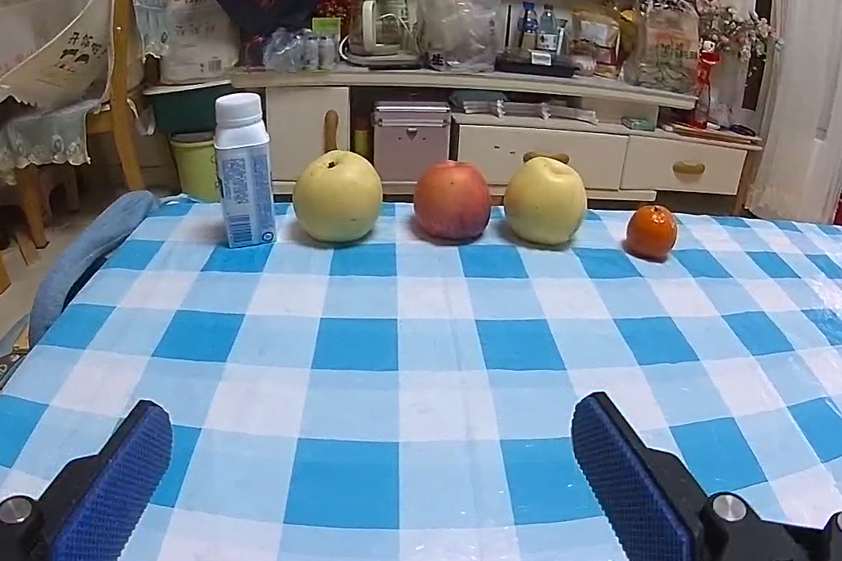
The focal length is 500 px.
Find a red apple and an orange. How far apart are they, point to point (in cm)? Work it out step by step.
Red apple: at (452, 198), depth ~ 43.2 cm
Orange: at (652, 228), depth ~ 41.8 cm
Difference in the image plane ~ 19.6 cm
Depth difference = 43.2 - 41.8 = 1.4 cm
Total distance = sqrt(difference in the image plane**2 + depth difference**2) = sqrt(19.6**2 + 1.4**2) = 19.6 cm
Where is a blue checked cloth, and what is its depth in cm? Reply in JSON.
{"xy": [376, 559], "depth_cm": 19.8}
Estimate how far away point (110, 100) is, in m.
1.201
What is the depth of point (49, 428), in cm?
25.1
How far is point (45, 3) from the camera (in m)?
1.084
